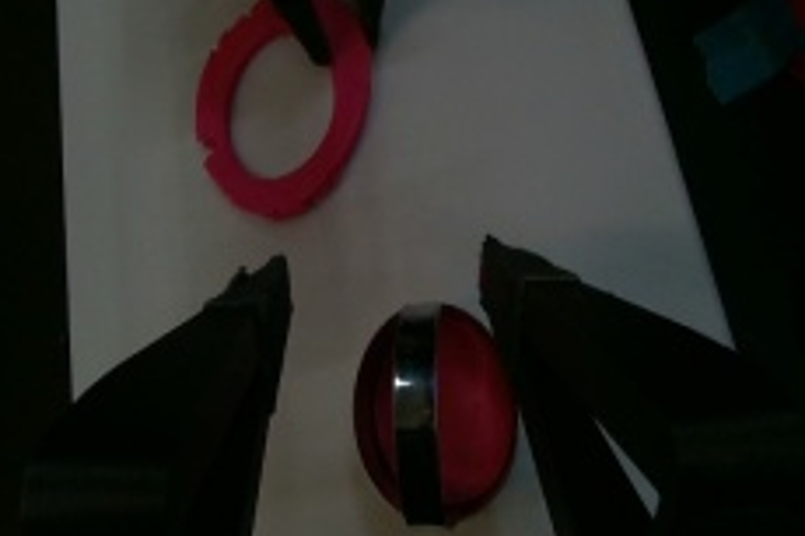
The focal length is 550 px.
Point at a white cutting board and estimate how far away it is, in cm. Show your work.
Location: (512, 99)
Edge pixels: (66, 231), (689, 204)
Span in the image = sqrt((689 - 66)^2 + (231 - 204)^2) = 624 px
True span ≈ 28.3 cm
Depth = focal length * true span / span in the image = 550 * 28.3 / 624 = 24.9 cm
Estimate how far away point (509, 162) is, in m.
0.225
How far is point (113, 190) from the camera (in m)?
0.276
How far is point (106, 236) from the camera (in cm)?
27.2
